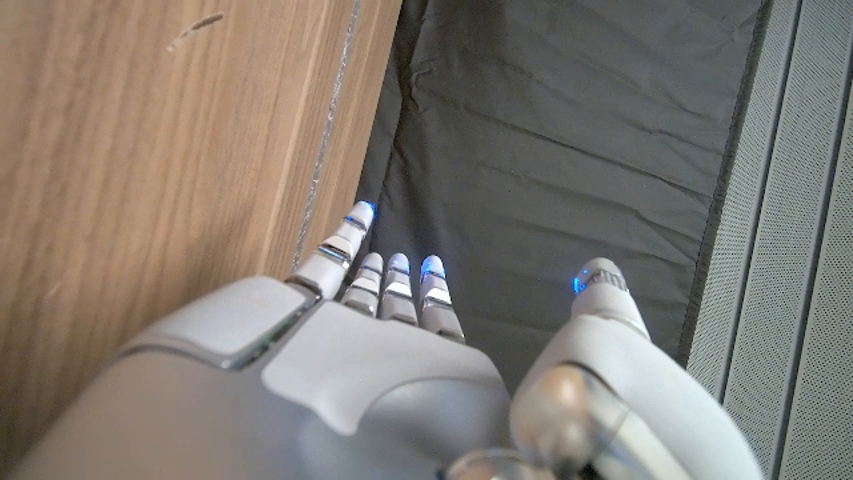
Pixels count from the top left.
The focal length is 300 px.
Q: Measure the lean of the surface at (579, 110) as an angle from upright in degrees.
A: 1 deg.
